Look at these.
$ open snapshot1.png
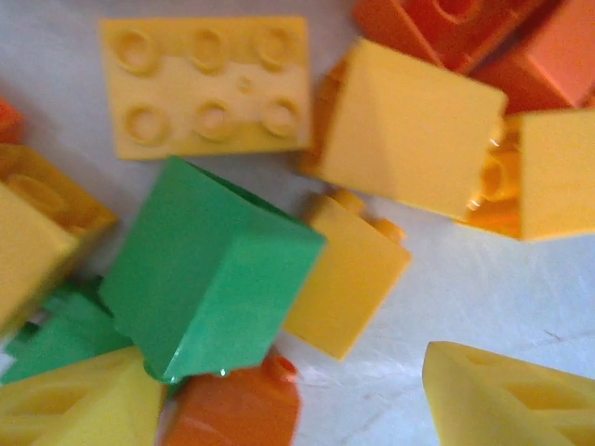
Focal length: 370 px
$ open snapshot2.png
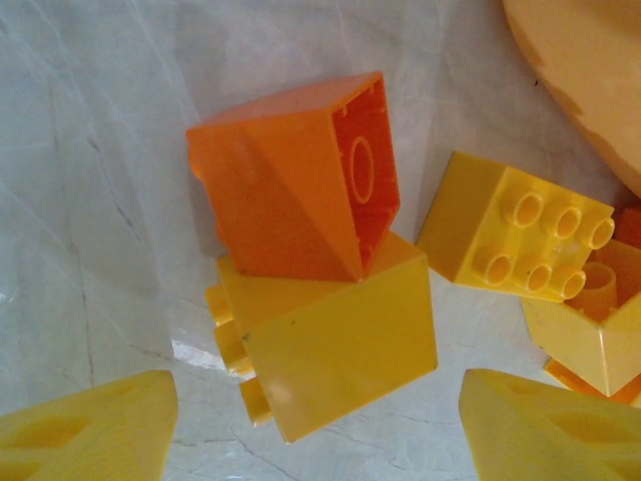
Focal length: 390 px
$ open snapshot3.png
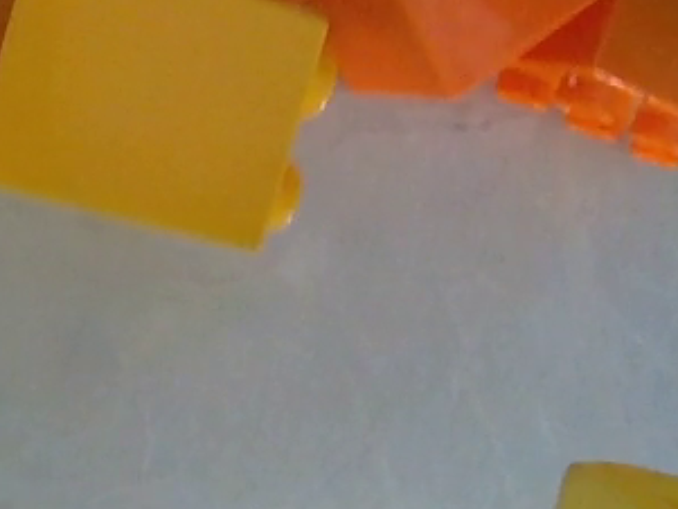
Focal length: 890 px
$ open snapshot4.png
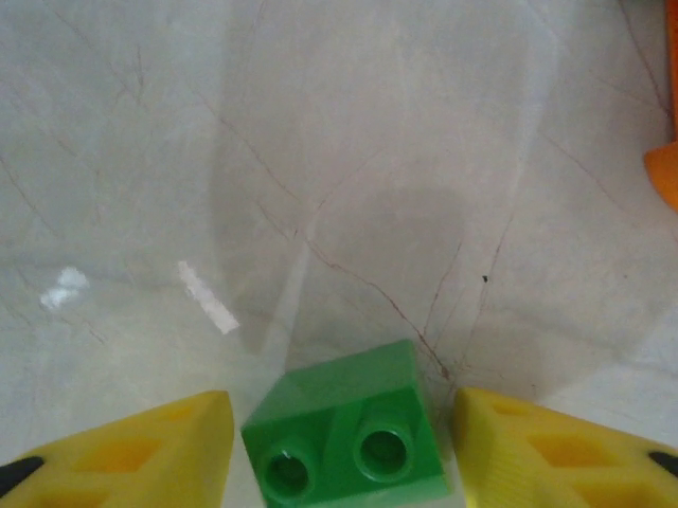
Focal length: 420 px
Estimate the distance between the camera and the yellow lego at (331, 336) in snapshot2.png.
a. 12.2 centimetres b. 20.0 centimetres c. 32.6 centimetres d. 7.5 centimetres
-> d
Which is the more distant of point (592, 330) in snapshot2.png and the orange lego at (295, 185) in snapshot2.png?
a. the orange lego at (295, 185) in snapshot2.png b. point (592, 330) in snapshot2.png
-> b
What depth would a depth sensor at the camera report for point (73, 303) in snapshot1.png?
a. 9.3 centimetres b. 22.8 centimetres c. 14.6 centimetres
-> a
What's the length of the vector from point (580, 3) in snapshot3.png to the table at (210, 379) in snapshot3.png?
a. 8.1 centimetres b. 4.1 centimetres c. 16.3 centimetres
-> a
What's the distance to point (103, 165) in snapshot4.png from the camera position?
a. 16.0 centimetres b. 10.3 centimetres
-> b
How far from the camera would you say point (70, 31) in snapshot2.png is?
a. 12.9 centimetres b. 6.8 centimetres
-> b
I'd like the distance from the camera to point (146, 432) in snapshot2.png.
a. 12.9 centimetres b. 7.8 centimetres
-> b
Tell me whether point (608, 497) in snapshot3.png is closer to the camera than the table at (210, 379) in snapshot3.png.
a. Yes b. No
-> a
